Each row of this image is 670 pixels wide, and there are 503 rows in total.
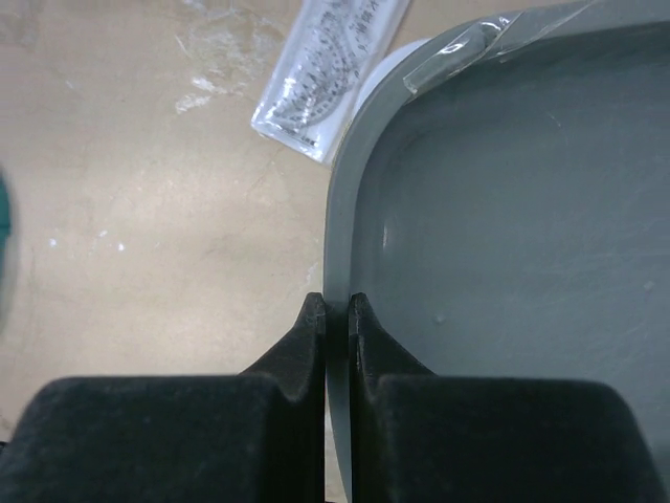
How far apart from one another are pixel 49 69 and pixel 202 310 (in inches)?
10.46

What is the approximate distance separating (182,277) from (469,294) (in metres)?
0.303

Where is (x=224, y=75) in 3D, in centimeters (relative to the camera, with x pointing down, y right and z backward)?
(-16.2, -10.5, -36.6)

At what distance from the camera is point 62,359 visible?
420 mm

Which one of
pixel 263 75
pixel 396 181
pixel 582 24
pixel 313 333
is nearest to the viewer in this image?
pixel 313 333

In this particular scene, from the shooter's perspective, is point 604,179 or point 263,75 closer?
point 604,179

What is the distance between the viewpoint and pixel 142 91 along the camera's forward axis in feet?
1.227

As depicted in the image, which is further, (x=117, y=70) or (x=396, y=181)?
(x=117, y=70)

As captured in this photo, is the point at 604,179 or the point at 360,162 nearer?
the point at 360,162

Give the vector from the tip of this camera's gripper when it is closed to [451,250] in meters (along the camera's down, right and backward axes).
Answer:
(-0.018, 0.047, -0.021)

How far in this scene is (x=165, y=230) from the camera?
1.281 ft

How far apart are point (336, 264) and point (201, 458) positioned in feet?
0.341

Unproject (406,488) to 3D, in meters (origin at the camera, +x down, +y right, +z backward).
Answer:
(0.017, 0.005, -0.031)

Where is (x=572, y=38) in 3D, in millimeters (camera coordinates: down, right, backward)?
(-69, 73, -129)

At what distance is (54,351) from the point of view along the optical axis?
41.9 centimetres

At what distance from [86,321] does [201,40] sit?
29.4 centimetres

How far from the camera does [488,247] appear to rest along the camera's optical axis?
0.171 meters

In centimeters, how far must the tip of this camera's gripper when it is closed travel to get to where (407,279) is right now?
3.8

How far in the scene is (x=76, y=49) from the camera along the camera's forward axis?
374 mm

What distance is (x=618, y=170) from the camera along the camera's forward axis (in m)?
0.164

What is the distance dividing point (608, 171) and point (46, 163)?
1.499 feet

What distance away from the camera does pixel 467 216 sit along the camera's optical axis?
16.8 centimetres

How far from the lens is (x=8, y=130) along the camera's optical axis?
390 mm

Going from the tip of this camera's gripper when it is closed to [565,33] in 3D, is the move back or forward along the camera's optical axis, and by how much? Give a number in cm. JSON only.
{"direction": "back", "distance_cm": 2.4}

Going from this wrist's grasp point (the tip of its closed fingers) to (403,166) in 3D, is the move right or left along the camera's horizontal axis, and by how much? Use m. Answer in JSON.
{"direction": "right", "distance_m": 0.026}

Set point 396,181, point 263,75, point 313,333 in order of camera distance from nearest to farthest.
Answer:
point 313,333 < point 396,181 < point 263,75

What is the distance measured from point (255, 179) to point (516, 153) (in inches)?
10.32
